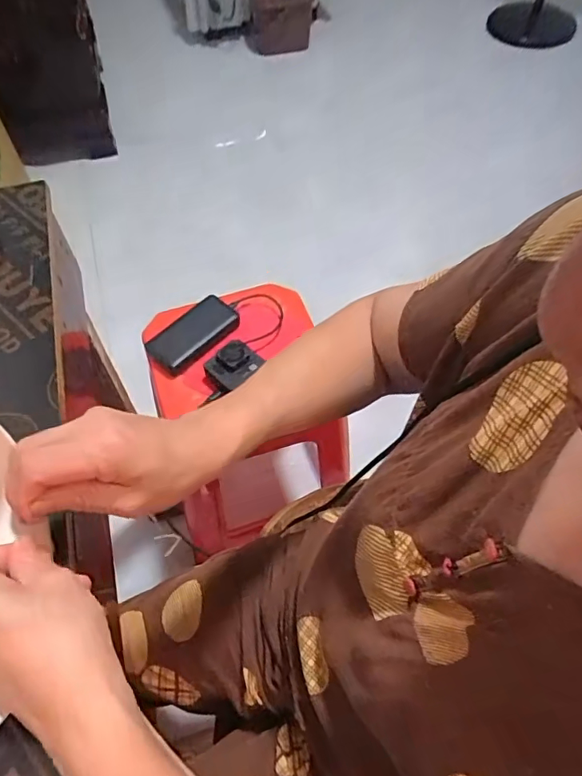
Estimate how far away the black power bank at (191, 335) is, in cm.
83.8
